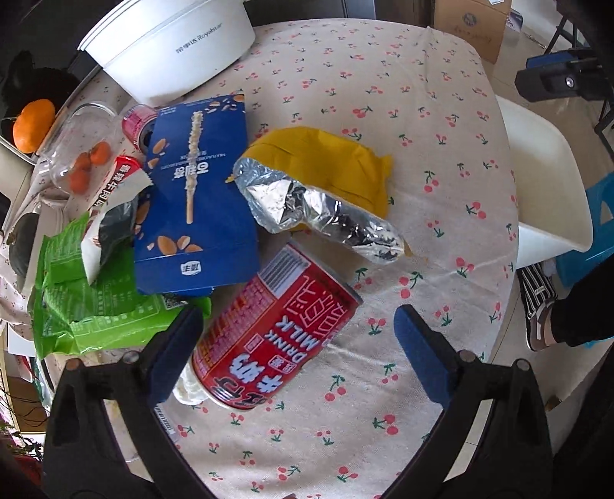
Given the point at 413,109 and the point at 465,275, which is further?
the point at 413,109

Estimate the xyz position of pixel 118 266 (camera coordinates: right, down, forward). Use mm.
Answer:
(-137, 19, 142)

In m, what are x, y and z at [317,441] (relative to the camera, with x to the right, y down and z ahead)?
(0.013, 0.125, 0.108)

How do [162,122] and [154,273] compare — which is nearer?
[154,273]

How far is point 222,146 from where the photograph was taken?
0.538 ft

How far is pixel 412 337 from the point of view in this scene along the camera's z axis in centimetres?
8.5

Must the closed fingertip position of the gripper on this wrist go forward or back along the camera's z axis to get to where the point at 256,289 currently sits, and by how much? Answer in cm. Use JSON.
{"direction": "back", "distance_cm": 2.9}

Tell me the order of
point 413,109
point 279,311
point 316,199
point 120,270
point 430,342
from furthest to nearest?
point 413,109 > point 120,270 > point 316,199 > point 279,311 > point 430,342

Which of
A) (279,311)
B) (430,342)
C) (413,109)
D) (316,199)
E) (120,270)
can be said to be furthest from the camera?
(413,109)

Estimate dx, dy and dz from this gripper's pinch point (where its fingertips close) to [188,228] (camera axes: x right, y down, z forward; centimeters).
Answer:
(-6.9, -4.3, 0.9)

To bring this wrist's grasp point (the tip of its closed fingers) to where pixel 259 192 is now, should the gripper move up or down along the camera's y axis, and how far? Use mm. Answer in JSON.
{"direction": "up", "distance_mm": 63}

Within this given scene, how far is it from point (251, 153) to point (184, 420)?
199 millimetres

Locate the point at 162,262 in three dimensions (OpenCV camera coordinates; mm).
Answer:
(-85, 13, 131)

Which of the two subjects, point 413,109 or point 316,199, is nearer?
point 316,199

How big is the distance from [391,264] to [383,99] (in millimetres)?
150

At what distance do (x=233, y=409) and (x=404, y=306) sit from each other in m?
0.098

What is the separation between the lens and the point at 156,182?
0.493 feet

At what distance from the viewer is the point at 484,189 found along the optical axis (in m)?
0.132

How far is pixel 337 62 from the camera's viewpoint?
0.209m

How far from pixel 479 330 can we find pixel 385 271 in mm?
76

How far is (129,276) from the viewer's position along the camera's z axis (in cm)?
14.4

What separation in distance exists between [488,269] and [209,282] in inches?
6.98

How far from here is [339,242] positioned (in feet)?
0.397

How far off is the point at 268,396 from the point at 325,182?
0.397 feet

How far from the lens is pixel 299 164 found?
12.7 centimetres

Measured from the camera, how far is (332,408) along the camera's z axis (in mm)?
115

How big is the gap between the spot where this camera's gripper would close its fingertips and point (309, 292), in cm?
4.0
